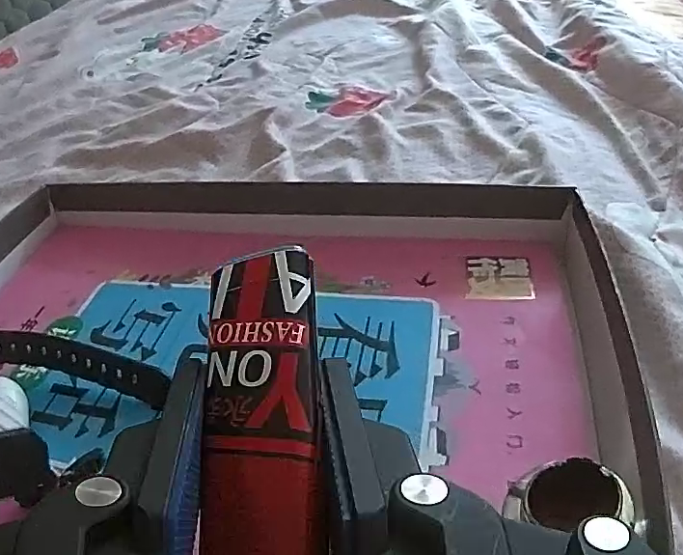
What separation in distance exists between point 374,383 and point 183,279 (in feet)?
0.388

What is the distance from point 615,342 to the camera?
202mm

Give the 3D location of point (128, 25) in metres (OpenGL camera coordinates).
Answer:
(-0.272, 0.326, -0.688)

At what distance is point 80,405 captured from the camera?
22.1 cm

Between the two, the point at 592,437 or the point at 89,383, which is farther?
the point at 89,383

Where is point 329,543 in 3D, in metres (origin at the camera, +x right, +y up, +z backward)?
(-0.001, -0.046, -0.096)

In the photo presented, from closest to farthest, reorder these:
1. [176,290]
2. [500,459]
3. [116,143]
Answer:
[500,459] < [176,290] < [116,143]

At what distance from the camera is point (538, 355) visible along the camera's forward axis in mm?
231

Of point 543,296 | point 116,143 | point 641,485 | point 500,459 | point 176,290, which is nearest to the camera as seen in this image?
point 641,485

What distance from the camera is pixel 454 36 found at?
1.776 ft

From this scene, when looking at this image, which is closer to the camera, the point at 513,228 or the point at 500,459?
the point at 500,459

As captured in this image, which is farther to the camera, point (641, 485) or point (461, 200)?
point (461, 200)

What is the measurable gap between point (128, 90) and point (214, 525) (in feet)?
1.683

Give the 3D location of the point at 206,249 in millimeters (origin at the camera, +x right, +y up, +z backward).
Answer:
(-71, 14, -309)

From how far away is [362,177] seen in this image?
36.7 cm

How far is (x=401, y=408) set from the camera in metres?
0.215

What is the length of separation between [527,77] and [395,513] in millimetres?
490

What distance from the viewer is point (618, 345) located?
0.653 ft

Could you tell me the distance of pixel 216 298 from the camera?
122mm

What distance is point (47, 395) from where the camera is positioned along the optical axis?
226 mm

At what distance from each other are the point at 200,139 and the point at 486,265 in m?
0.239

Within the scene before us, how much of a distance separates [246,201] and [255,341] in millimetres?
208

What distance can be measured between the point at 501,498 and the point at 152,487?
0.134 m
